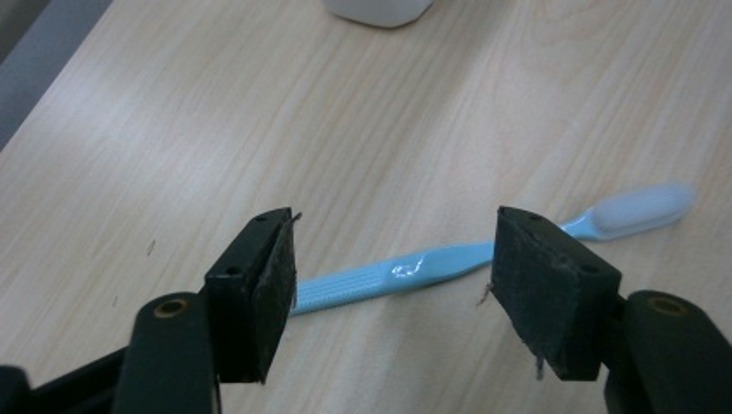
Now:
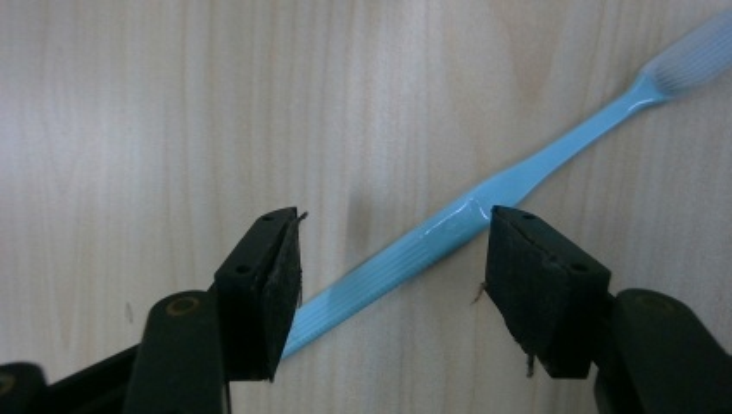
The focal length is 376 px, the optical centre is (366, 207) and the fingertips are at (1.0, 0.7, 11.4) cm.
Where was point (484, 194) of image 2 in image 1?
[437, 255]
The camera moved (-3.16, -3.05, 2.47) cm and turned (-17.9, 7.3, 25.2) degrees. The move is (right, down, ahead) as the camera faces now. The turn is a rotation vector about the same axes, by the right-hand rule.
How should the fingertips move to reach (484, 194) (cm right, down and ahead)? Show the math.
Match in image 1: (437, 255)
Lens distortion: small
Without the rotation = (437, 255) rotated by (17.9, -7.3, -25.2) degrees = (378, 116)
Parallax in x = 378 - 484 = -106 px
Pixels from centre = 378 - 366 = 12 px
Depth = (focal length * move right - pixels from centre * move ahead) / parallax = (376 * (-3.16) - 12 * 2.47) / (-106) = (-1188.16 - 29.64) / (-106) = -1217.8 / (-106) = 11.5 cm
Right of the camera = (x - centre x) * depth / focal length = (484 - 366) * 11.5 / 376 = 3.6 cm
Down from the camera = (y - centre y) * depth / focal length = (194 - 207) * 11.5 / 376 = -0.4 cm
From the fingertips = (right, down, depth) - fingertips = (3.6, -0.4, 11.5) - (1.0, 0.7, 11.4) = (2.6, -1.1, 0.1) cm
Between the fingers? maybe
